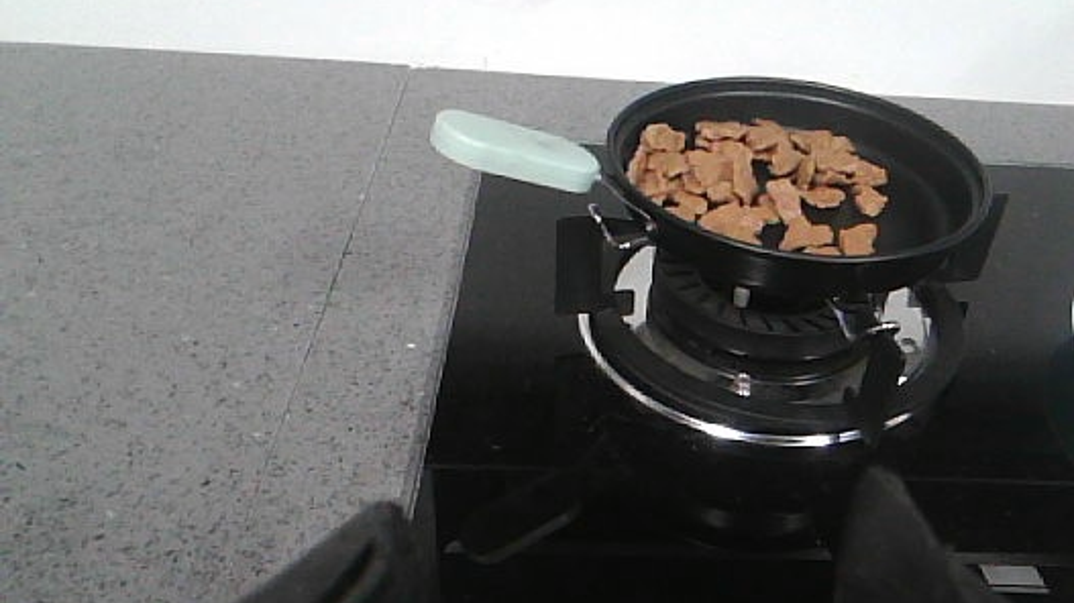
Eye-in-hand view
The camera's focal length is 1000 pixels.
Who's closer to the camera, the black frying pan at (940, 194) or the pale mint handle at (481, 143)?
The pale mint handle
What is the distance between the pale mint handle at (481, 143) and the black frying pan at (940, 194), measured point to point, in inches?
8.4 inches
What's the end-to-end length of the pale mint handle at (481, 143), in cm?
6.3 centimeters
